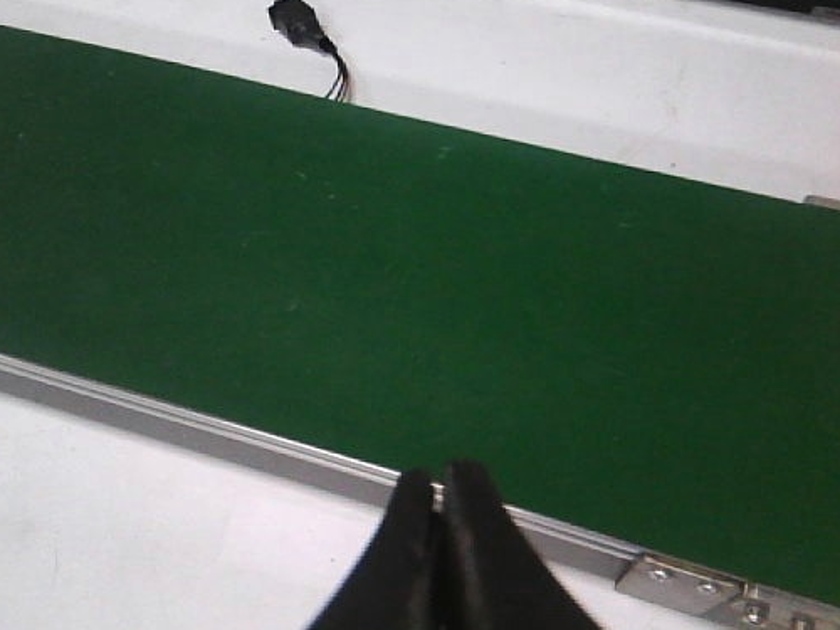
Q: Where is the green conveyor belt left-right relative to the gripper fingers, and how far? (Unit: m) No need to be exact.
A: right: 0.10
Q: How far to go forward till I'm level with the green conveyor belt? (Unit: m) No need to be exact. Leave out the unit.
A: 0.16
